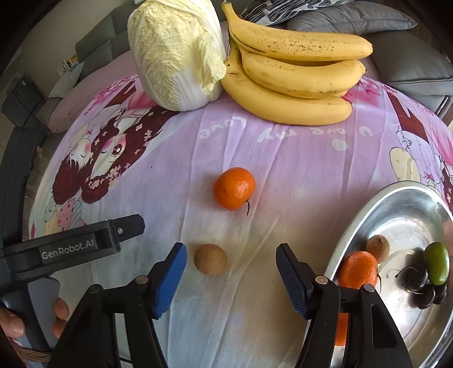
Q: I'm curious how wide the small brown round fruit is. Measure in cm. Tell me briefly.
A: About 2.6 centimetres across.
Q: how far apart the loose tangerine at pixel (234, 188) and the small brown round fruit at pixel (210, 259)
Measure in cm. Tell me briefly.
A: Estimated: 5.6 centimetres.
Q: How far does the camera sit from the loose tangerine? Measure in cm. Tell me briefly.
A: Roughly 13.1 centimetres from the viewpoint.
